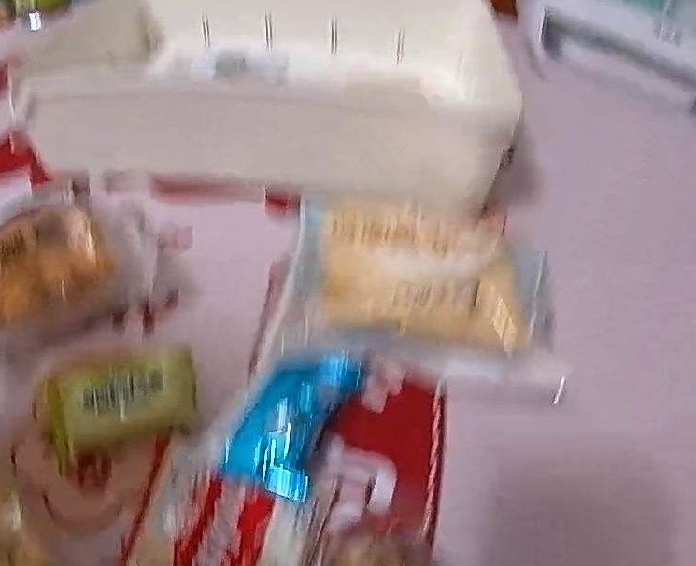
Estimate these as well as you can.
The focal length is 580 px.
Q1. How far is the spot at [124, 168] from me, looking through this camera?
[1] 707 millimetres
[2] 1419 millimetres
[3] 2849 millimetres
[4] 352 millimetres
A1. [4]

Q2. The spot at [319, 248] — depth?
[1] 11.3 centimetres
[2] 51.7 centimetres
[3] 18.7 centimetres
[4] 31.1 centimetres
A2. [4]

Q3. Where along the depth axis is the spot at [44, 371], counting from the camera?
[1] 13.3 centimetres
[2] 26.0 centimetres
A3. [2]

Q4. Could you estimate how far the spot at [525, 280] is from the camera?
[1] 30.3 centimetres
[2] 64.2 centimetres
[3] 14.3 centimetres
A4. [1]

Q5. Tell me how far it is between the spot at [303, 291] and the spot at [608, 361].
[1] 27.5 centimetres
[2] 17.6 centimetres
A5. [2]

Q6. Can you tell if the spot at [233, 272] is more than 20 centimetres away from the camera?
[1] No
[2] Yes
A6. [2]

